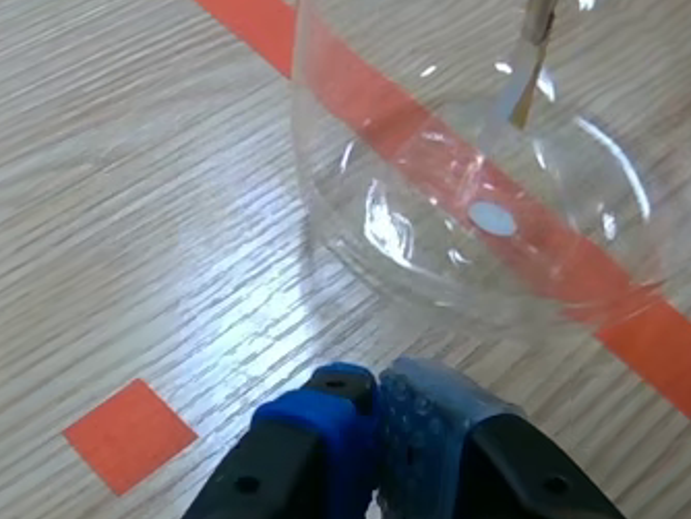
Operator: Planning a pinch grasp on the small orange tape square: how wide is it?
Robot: It's about 1.9 cm across.
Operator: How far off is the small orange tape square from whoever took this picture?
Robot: Approximately 16.5 cm.
